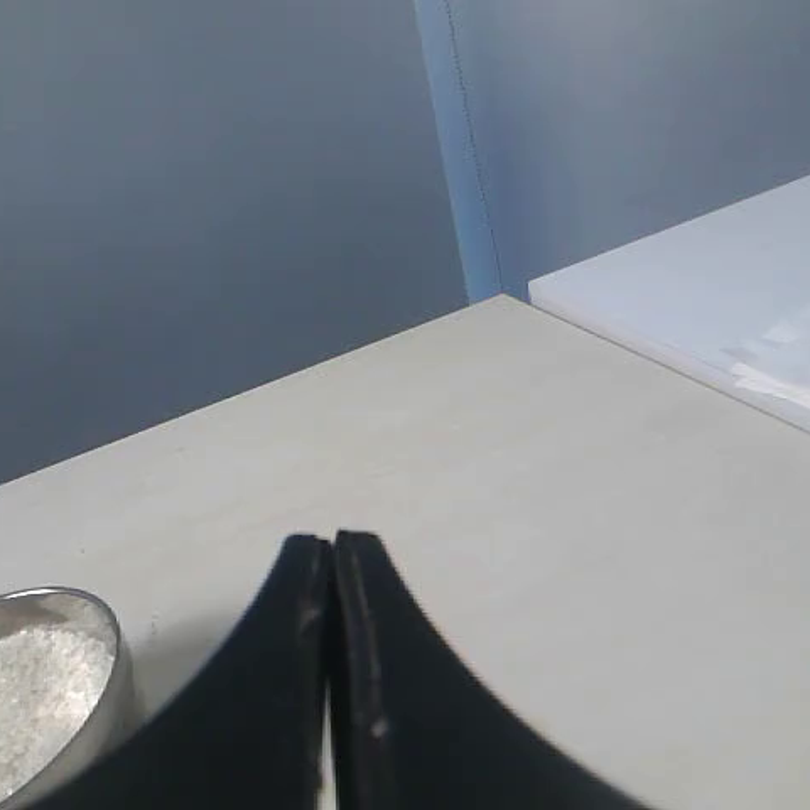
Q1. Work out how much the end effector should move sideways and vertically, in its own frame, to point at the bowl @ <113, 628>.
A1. Left by 92 mm, down by 155 mm.

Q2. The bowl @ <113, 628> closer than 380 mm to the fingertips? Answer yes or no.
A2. Yes.

